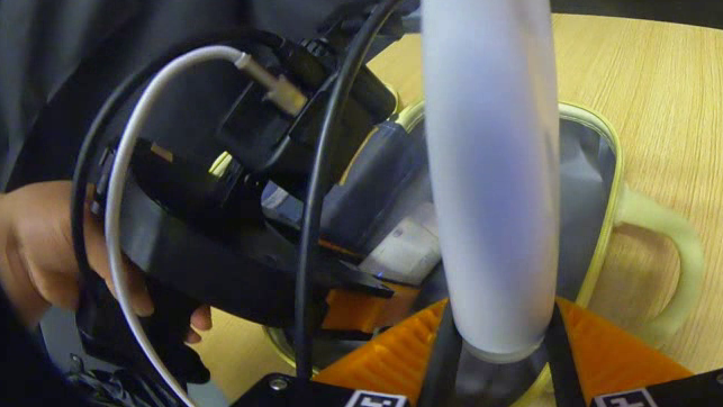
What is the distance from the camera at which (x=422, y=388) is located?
89mm

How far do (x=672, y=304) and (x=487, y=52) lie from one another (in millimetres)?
246

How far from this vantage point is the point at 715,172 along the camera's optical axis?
205mm

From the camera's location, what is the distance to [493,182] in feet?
0.271

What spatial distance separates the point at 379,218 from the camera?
35.8 cm

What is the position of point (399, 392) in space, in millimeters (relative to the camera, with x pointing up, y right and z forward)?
(-59, 5, 87)

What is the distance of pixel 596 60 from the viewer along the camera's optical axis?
35.9 cm

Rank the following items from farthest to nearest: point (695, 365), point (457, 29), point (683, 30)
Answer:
1. point (683, 30)
2. point (695, 365)
3. point (457, 29)

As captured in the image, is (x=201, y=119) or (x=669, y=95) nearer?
(x=669, y=95)

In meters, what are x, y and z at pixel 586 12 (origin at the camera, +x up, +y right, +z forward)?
(0.331, 0.324, 0.399)

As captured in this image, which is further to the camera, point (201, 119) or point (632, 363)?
point (201, 119)

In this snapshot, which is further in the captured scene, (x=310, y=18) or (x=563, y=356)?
(x=310, y=18)

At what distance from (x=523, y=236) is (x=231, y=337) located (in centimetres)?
42.4

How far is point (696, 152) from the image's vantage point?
225mm

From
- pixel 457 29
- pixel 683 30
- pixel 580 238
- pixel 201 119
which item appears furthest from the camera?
pixel 201 119

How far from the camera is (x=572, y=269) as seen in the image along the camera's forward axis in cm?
24.6

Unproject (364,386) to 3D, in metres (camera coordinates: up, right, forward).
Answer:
(-0.059, -0.004, 0.092)

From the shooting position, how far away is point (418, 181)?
361mm

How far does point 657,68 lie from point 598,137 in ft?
0.687

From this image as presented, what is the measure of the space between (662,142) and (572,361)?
304 millimetres

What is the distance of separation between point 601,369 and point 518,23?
0.359ft

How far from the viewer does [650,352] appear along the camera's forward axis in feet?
0.251

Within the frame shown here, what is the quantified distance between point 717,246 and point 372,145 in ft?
1.059
